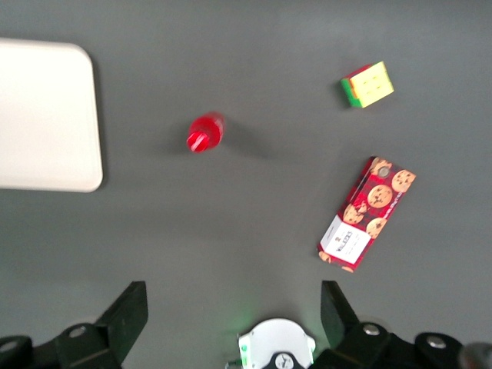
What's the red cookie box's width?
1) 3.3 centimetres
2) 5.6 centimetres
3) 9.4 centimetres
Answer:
3
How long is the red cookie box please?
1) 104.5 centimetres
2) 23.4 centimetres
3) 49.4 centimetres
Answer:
2
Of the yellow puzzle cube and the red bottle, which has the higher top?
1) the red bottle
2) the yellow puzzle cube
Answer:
1
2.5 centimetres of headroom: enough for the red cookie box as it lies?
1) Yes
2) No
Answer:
2
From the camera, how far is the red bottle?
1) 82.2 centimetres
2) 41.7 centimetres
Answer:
2
